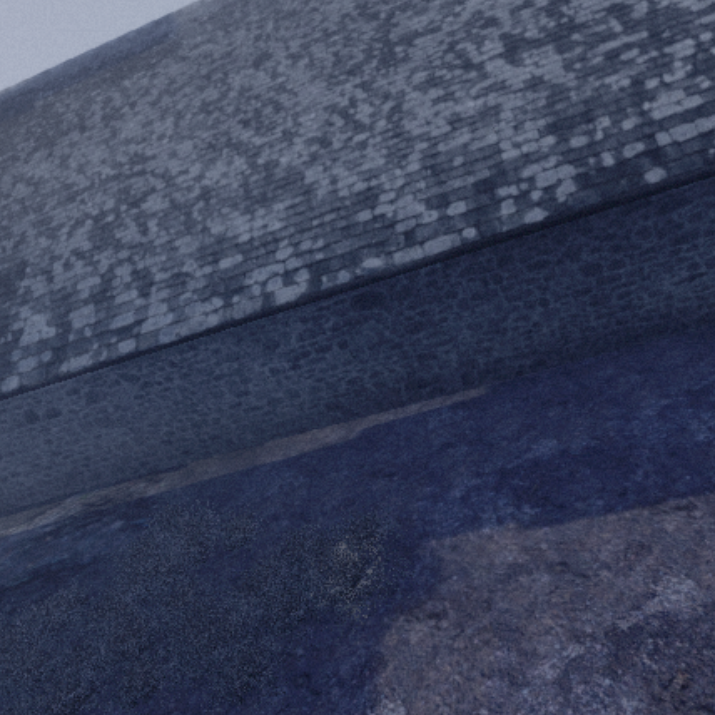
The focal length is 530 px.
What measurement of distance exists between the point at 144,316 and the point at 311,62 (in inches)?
263

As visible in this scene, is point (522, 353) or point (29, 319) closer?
point (522, 353)

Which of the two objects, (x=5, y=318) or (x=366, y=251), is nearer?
(x=366, y=251)

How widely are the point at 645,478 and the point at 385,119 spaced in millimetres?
8567

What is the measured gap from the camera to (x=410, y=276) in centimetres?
1025

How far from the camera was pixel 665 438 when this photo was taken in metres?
7.23

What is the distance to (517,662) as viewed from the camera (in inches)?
200

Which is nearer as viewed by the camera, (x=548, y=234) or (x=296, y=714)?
(x=296, y=714)

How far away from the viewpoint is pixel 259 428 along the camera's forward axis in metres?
12.3

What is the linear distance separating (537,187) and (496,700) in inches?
320

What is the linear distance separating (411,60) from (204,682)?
11.7 meters

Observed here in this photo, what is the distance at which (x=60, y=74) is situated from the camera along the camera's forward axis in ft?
53.4

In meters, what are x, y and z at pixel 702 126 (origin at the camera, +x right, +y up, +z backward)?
(5.79, 3.84, -8.72)

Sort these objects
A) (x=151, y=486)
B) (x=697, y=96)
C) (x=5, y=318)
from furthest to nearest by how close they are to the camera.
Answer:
(x=5, y=318) > (x=151, y=486) > (x=697, y=96)

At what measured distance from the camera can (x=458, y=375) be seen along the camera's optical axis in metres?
10.9

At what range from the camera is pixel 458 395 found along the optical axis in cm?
1092

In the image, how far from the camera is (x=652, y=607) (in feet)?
16.4

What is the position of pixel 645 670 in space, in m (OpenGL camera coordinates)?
(2.72, -2.96, -4.45)

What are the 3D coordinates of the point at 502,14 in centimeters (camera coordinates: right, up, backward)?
(300, 686, -1135)

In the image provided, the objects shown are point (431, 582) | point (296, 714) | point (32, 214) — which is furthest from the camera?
point (32, 214)

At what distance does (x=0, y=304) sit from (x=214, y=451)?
6.04m

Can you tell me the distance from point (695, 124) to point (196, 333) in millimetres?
9819

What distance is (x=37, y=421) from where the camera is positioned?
13.2 metres
